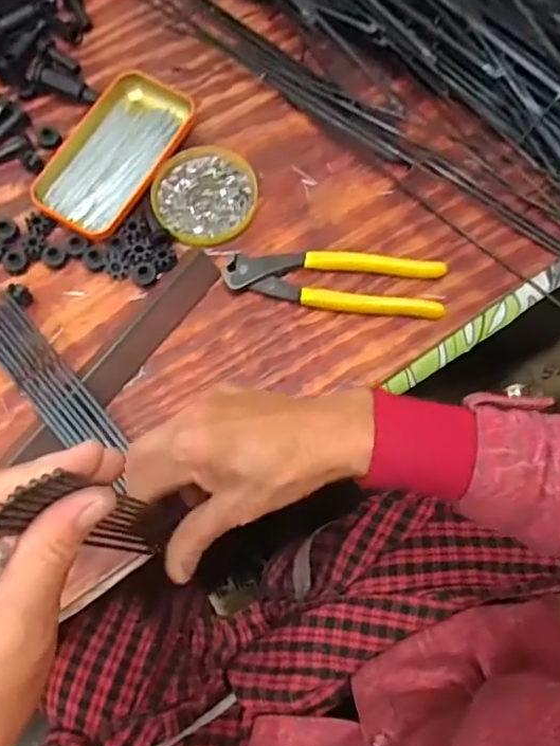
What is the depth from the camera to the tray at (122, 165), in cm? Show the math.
Opposite edges: (164, 84), (63, 225)
Actual span across the view ~ 14.0 cm
Span in pixels = sqrt((164 - 63)**2 + (225 - 84)**2) = 173 px
Focal length ~ 600 px
Depth = focal length * actual span / span in pixels = 600 * 14.0 / 173 = 48.6 cm
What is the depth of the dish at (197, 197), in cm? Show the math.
Opposite edges: (150, 195), (258, 195)
Actual span across the view ~ 8.7 cm
Span in pixels = 258 - 150 = 108 px
Depth = focal length * actual span / span in pixels = 600 * 8.7 / 108 = 48.3 cm
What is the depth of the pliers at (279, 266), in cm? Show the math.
Opposite edges: (225, 285), (442, 303)
Actual span across the view ~ 16.5 cm
Span in pixels = sqrt((442 - 225)**2 + (303 - 285)**2) = 218 px
Depth = focal length * actual span / span in pixels = 600 * 16.5 / 218 = 45.4 cm
